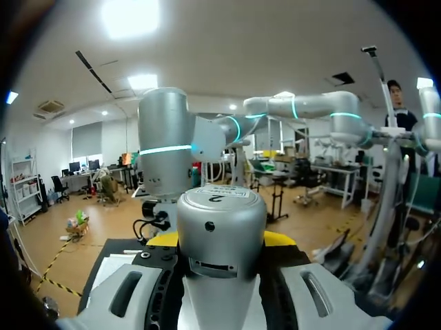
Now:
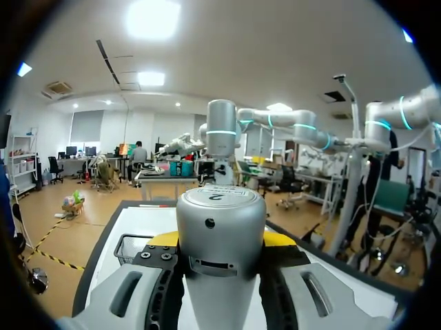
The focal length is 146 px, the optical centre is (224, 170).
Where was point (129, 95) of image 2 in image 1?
[124, 102]
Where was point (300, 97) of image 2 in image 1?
[306, 83]
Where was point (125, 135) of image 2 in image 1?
[127, 143]
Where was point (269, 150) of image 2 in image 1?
[279, 142]
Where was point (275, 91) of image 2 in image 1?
[279, 78]
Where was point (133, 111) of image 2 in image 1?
[132, 118]
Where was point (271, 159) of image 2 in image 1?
[282, 152]
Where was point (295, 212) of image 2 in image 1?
[315, 208]
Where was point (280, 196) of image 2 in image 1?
[297, 192]
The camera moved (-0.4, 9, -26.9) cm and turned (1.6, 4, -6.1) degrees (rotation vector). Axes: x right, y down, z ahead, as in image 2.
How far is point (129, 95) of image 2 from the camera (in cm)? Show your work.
In image 1: (124, 102)
Lens distortion: too large to triangulate
Depth ~ 295.4 cm
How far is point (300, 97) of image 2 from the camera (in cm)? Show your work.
In image 1: (306, 83)
Lens distortion: too large to triangulate
Depth ~ 296.9 cm
